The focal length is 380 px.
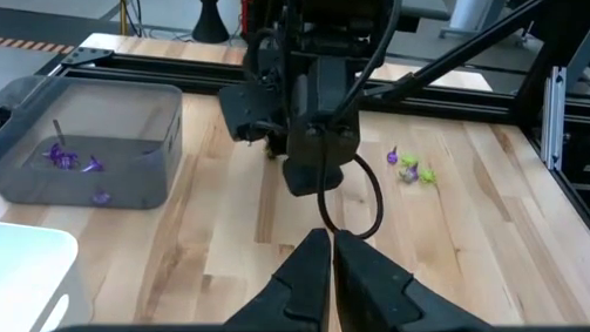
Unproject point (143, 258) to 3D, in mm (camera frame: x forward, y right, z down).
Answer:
(368, -148, 91)

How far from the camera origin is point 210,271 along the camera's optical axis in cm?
36.4

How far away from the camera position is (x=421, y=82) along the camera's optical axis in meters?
0.576

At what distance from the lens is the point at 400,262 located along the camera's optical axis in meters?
0.393

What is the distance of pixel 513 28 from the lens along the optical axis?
0.520 metres

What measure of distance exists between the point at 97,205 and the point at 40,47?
8.324 ft

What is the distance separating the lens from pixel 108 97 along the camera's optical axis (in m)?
0.495

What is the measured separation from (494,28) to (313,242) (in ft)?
1.800

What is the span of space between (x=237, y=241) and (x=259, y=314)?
343mm

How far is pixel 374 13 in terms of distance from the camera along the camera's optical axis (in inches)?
11.36

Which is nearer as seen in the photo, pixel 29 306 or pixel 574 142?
pixel 29 306

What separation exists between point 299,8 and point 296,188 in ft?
0.546

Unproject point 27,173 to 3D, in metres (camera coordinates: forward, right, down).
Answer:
(0.375, -0.265, 0.007)

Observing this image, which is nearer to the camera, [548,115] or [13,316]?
[13,316]

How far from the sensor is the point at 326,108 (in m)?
0.268

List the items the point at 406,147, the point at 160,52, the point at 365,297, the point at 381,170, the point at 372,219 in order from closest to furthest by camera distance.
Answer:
the point at 365,297, the point at 372,219, the point at 381,170, the point at 406,147, the point at 160,52

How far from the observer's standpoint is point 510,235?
1.426ft

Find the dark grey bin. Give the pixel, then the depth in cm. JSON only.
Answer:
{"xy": [67, 157], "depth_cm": 45.5}
